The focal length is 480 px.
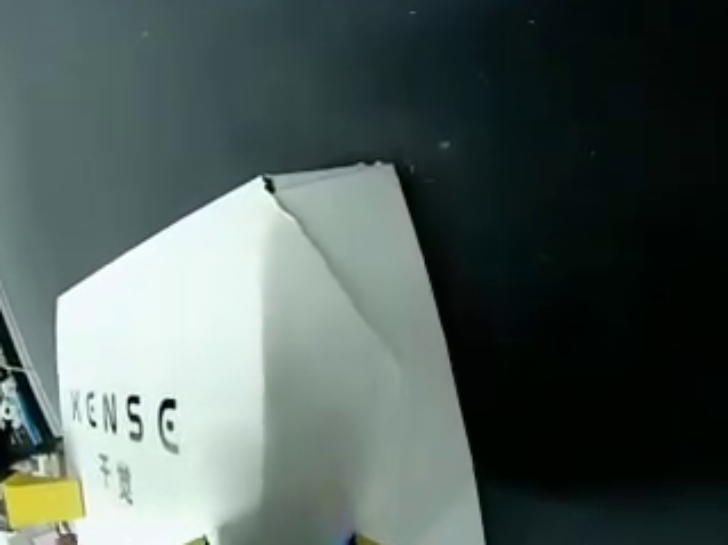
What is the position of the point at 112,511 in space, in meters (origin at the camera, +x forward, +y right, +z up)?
(0.154, -0.099, -0.092)

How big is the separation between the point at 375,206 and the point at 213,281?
42 mm

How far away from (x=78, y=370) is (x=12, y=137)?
1.016 ft

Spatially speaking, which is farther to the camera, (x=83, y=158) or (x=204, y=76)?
(x=83, y=158)

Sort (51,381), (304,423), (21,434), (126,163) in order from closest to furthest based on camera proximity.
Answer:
(304,423)
(126,163)
(51,381)
(21,434)

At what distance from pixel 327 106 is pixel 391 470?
10.1 cm

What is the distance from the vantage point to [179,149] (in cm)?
18.6

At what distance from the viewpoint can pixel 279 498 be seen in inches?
3.66

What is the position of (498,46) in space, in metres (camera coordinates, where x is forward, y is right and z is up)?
(0.099, 0.032, 0.053)

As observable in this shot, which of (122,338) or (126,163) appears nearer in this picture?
(122,338)

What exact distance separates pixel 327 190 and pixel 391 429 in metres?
0.057

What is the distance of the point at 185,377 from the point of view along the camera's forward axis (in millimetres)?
115

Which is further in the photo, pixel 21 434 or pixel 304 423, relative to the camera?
pixel 21 434

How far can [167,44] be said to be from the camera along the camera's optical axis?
172mm

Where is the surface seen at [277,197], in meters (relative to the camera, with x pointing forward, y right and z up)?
(0.098, -0.017, 0.016)

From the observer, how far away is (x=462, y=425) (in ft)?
0.421

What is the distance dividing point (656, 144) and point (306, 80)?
0.315 feet

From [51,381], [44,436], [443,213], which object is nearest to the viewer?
[443,213]

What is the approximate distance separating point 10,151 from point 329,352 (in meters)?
0.441

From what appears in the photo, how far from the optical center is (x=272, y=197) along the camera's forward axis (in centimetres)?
9.7

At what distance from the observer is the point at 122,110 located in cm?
20.8

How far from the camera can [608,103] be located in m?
0.088

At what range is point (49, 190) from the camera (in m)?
0.310
